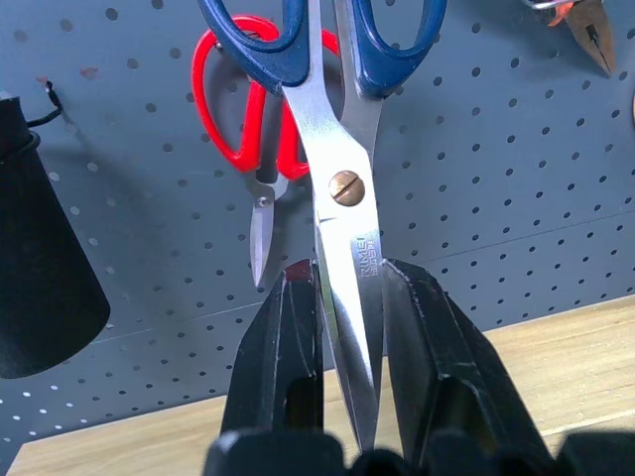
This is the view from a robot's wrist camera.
**Range to the surface at column 284, row 376, in m?**
~0.063 m.

**What is the direct line distance between the surface at column 605, row 76 and the surface at column 625, row 340, in m?**
~0.209 m.

**Estimate how far from the lens the surface at column 3, row 249 is. (in m)**
~0.159 m.

**Check whether the surface at column 473, row 395 lies at a greater depth than the surface at column 247, row 150. (yes/no)**
No.

